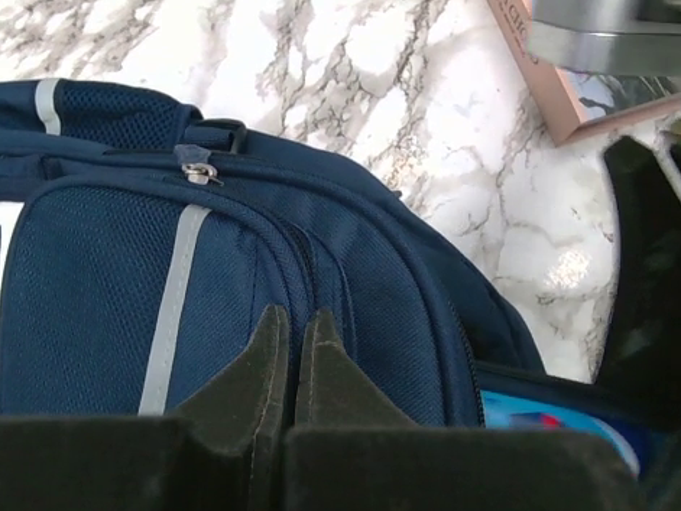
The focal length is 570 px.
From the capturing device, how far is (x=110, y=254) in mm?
192

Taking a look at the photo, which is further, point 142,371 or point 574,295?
point 574,295

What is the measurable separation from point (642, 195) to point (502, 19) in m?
0.320

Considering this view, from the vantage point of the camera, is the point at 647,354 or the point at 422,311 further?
the point at 647,354

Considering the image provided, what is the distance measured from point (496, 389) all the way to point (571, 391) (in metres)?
0.027

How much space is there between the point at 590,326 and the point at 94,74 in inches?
15.82

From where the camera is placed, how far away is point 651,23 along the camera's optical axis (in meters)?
0.117

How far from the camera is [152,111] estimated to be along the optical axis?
25.1 centimetres

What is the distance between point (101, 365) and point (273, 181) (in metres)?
0.087

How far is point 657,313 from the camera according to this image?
0.185m

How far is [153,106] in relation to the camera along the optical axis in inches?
9.88

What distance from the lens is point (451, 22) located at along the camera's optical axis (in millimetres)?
446

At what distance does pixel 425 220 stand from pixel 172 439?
1.228ft

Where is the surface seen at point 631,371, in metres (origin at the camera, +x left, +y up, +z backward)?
(-0.099, -0.040, -0.194)

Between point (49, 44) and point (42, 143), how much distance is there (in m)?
0.242

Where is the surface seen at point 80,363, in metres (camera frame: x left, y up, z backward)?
(0.087, -0.036, -0.186)

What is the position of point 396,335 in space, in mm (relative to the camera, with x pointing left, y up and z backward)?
(-16, -23, -166)

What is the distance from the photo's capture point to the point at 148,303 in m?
0.187

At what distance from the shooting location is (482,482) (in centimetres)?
3.2

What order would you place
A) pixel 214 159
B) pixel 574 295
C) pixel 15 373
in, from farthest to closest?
pixel 574 295, pixel 214 159, pixel 15 373

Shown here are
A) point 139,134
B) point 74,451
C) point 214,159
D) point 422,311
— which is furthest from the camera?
point 139,134

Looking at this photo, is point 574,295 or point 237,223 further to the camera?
point 574,295

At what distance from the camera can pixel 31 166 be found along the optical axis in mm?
221
